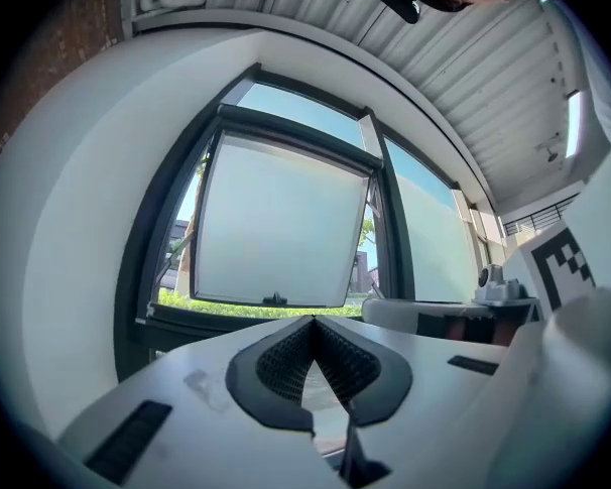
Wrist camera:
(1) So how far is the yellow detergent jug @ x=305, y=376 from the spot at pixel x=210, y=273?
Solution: Yellow detergent jug not visible
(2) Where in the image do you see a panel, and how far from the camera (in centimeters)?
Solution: x=276, y=236, 70.9 cm
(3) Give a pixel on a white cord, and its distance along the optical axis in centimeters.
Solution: Not in the image
